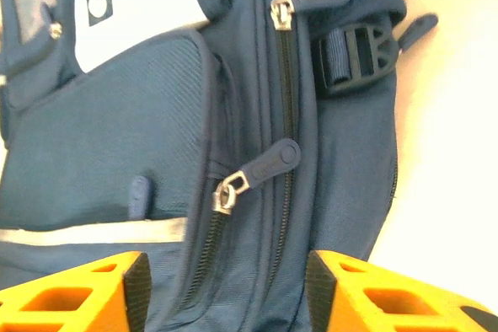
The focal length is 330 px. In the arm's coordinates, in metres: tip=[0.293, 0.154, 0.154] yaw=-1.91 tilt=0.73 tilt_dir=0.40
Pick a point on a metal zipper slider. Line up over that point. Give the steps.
Metal zipper slider: at (281, 157)
Where the gripper would land: (306, 227)
Gap right in the image ~ -0.003 m
Gap up in the image ~ 0.032 m
Image right, in the arm's axes = (cos(yaw), sin(yaw)) = (cos(-1.91), sin(-1.91)) = (-0.333, -0.943)
Image up, in the arm's axes = (-sin(yaw), cos(yaw)) = (0.943, -0.333)
Move = gap right * image right + gap up * image up = -0.003 * (-0.333, -0.943) + 0.032 * (0.943, -0.333) = (0.031, -0.008) m
Goal = tip + move = (0.293, 0.154) + (0.031, -0.008) = (0.324, 0.146) m
Length of the move = sqrt(0.031**2 + (-0.008)**2) = 0.032 m
Already lined up (within 0.02 m)? 0.032 >= 0.02, so no
